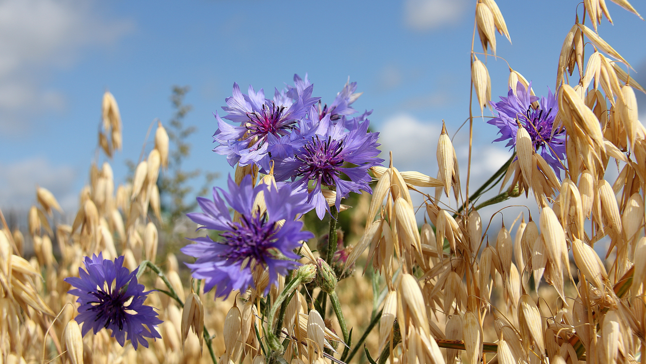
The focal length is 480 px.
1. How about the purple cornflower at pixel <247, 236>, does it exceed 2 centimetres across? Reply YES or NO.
YES
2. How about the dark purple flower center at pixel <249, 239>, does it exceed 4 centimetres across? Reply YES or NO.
NO
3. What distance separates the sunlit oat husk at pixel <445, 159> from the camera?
16.1 centimetres
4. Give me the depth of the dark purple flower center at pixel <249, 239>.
13.6 centimetres
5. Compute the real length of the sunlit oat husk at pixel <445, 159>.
2.5 centimetres
